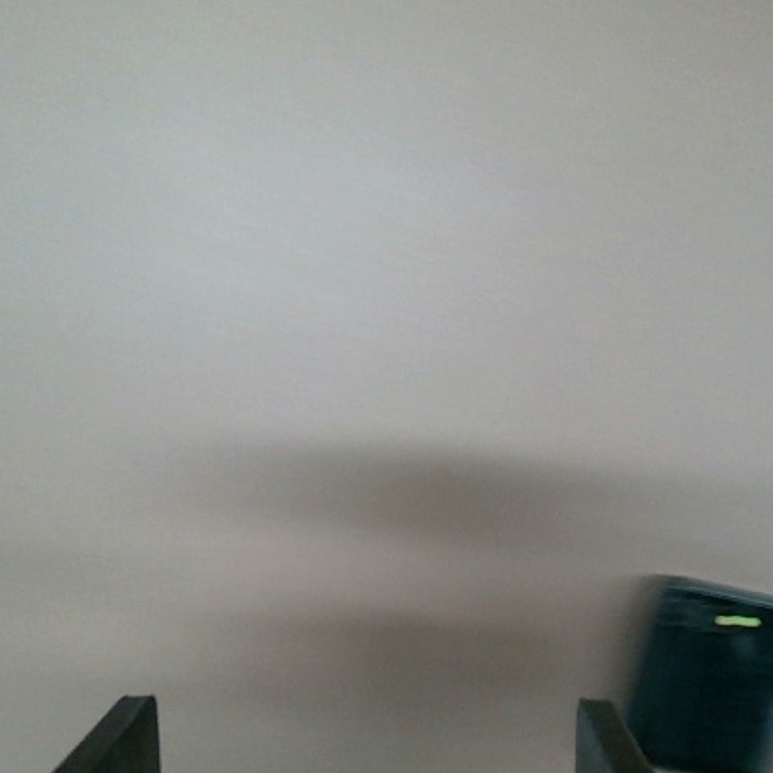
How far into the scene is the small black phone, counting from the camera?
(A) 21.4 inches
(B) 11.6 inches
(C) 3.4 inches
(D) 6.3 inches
(B)
